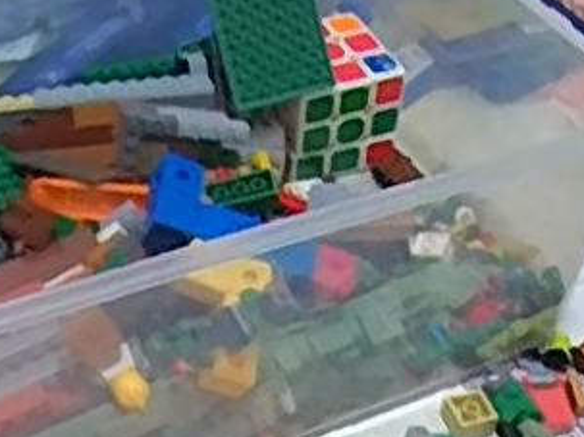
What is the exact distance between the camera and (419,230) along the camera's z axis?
0.538 m

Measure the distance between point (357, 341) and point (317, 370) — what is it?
20 mm

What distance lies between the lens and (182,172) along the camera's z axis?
440 mm

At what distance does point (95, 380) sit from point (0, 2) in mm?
250

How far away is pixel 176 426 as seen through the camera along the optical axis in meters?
0.422

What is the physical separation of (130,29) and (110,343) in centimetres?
22.2

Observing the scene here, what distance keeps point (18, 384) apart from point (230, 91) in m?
0.177

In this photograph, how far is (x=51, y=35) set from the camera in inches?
22.54

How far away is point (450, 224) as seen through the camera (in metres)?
0.551

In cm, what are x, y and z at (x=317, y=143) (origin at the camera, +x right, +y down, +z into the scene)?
(1.2, -3.6, 56.0)

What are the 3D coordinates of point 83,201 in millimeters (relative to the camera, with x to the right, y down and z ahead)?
(-89, -7, 498)

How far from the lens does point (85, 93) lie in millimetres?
526

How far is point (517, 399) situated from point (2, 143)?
0.246m

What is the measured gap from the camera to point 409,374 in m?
0.470

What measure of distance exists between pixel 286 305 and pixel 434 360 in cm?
10.2

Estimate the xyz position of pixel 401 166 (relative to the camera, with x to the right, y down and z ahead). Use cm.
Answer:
(5.5, -2.6, 58.9)

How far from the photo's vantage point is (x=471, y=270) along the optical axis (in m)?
0.504

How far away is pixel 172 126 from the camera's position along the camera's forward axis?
0.517 meters
